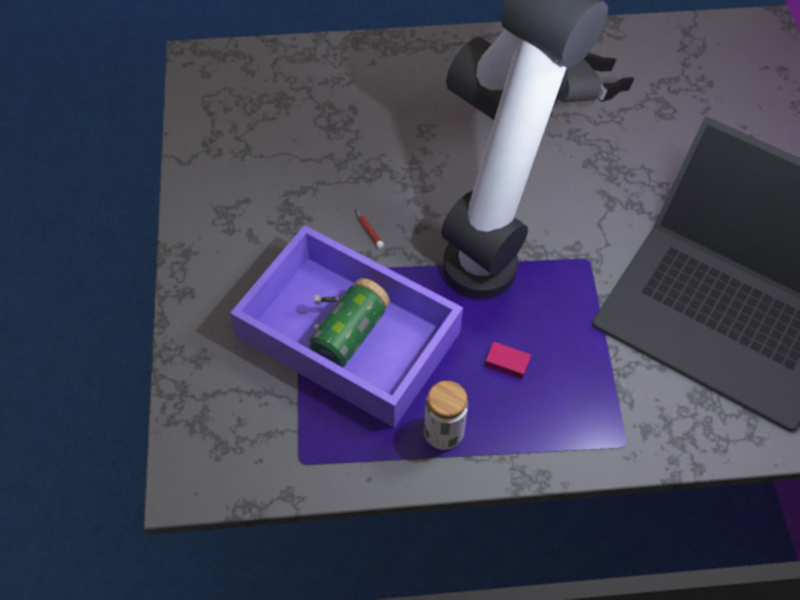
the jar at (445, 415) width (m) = 0.06
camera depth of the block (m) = 1.56
